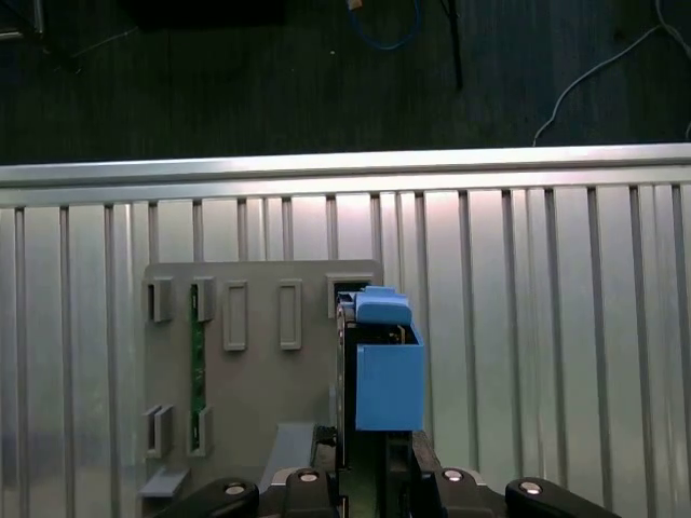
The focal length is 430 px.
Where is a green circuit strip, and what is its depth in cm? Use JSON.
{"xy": [198, 387], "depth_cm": 35.6}
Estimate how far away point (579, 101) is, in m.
1.262
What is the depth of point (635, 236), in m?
0.390
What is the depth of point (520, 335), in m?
0.384
